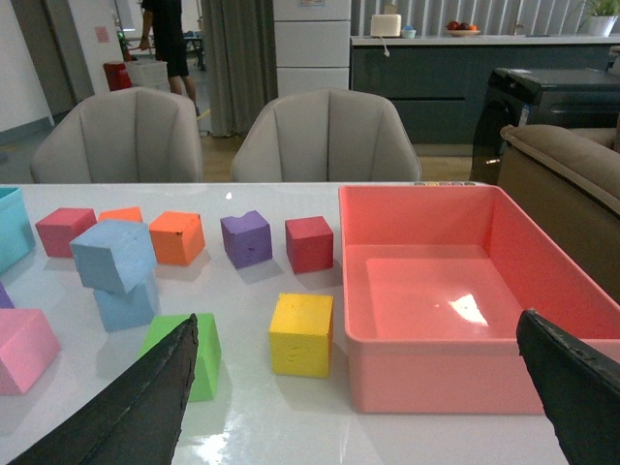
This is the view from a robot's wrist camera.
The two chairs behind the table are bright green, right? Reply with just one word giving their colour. Grey
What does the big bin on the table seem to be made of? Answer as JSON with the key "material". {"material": "plastic"}
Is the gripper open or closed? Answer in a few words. It is open.
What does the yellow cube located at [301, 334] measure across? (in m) 0.062 m
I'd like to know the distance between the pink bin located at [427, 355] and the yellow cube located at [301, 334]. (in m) 0.121 m
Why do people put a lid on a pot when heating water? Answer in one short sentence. A lid keeps the heat in, so the water boils sooner.
